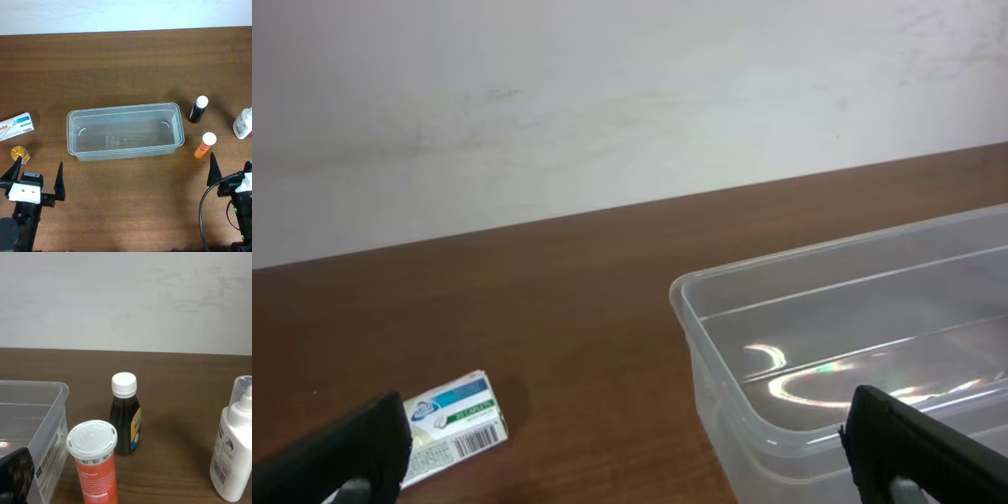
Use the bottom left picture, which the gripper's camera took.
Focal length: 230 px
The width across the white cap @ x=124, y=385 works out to 0.029 meters.
